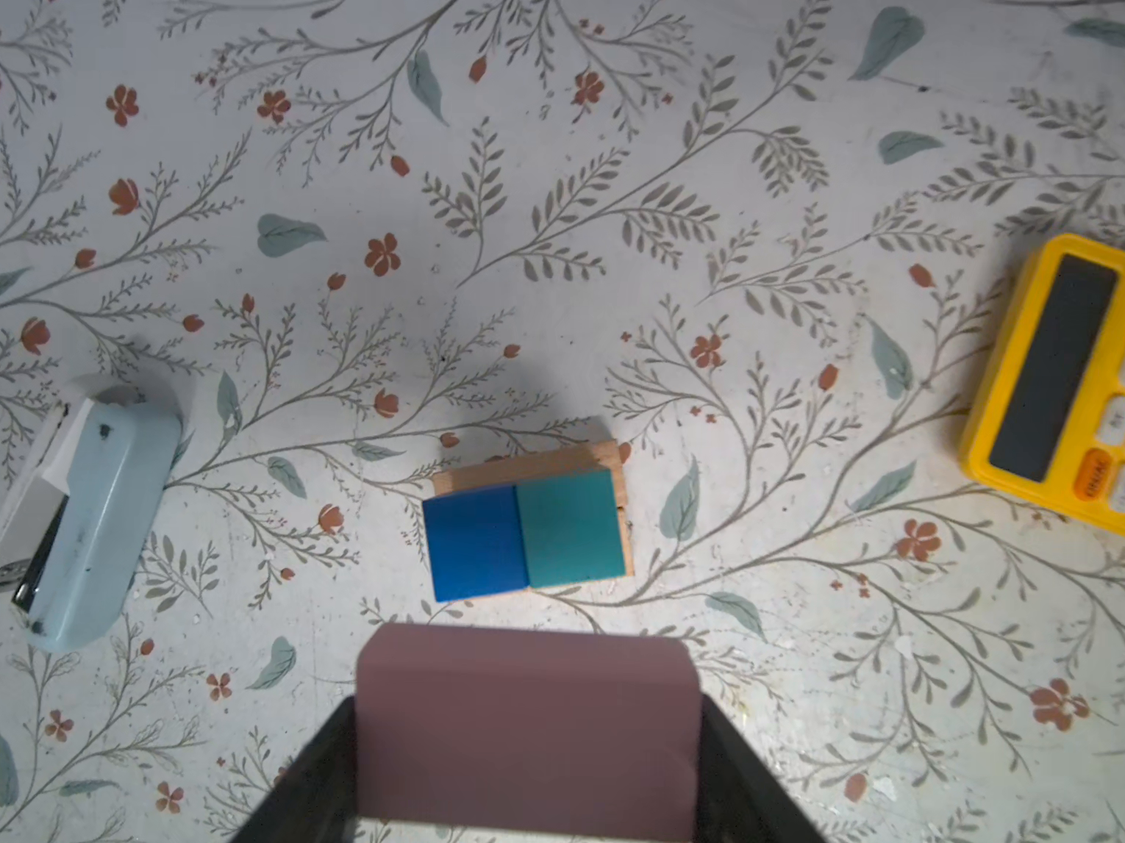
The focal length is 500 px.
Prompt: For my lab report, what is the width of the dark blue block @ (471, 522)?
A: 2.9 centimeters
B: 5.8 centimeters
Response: A

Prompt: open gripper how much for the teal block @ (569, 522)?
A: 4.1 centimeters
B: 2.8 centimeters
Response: B

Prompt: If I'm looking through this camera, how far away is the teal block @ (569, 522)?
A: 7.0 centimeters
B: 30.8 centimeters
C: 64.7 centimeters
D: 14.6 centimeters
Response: D

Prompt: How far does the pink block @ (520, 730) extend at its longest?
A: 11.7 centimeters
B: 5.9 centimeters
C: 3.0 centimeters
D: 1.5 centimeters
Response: B

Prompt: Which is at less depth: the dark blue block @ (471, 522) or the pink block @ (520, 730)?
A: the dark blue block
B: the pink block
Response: B

